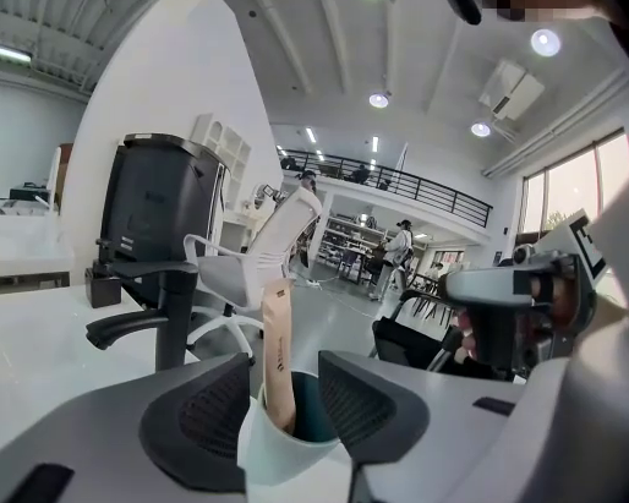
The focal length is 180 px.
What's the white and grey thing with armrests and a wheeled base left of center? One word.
Chair
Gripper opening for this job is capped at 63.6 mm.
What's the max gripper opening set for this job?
The gripper opening is capped at 63.6 mm.
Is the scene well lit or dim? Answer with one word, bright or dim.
Bright
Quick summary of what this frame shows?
A wide-angle view from between two dark gripper fingers at a pale cup holding a tan packet, with a large white workspace, a mezzanine and a few people behind.
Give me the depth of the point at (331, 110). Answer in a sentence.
Its depth is about 564.8 cm.
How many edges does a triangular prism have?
A triangular prism has nine edges.
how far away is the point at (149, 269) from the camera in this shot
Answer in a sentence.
It's about 11.7 cm away.
